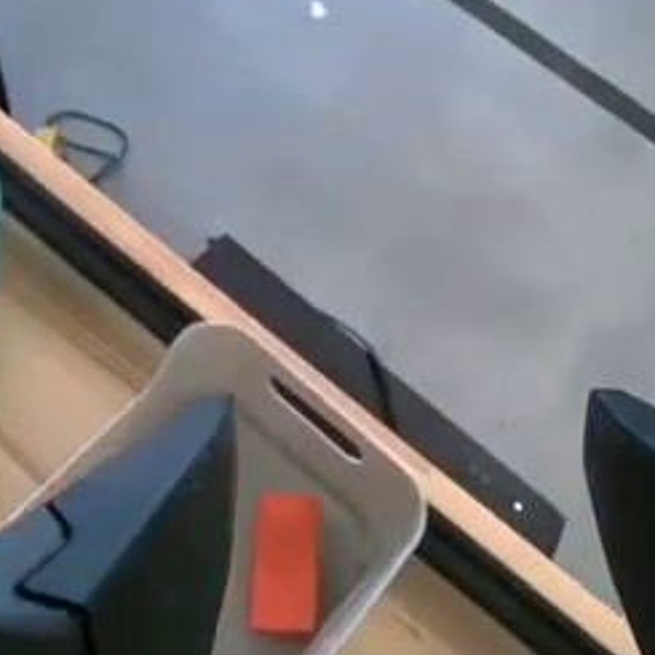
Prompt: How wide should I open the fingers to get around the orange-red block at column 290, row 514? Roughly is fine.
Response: around 3 cm

